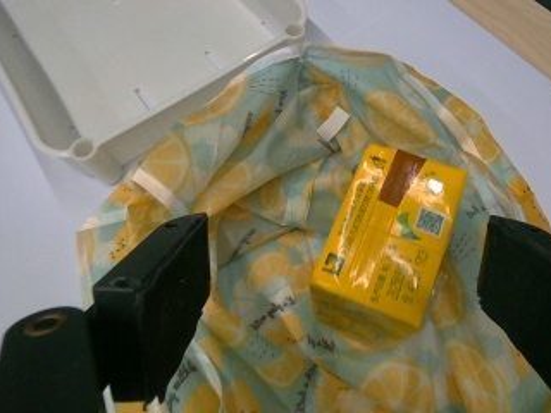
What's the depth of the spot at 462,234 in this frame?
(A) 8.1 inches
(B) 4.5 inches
(A)
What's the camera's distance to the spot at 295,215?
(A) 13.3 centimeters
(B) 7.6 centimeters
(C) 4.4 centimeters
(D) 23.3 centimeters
(D)
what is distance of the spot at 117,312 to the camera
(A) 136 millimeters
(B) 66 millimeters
(B)
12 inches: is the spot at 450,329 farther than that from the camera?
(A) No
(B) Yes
(A)
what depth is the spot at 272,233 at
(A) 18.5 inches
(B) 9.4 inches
(B)
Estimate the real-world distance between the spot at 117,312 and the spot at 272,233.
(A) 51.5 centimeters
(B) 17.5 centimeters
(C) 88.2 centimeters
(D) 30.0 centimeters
(B)
